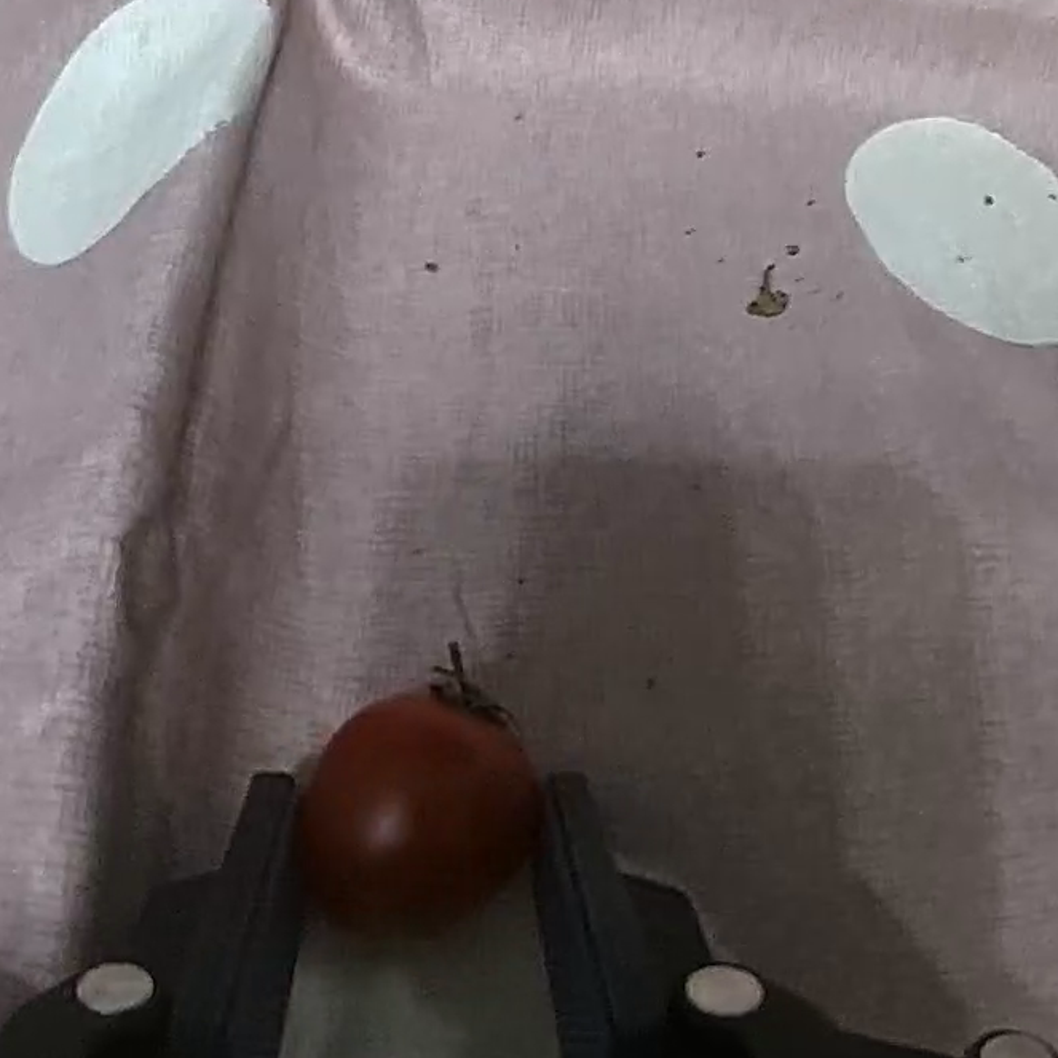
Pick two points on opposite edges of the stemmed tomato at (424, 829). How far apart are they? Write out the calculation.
Real size ≈ 2.8 cm
Edges: (347, 718), (479, 908)
Apparent size = √((479 - 347)² + (908 - 718)²) = 231 px
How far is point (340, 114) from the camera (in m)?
0.186
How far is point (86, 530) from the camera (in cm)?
11.6
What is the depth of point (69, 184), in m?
0.174
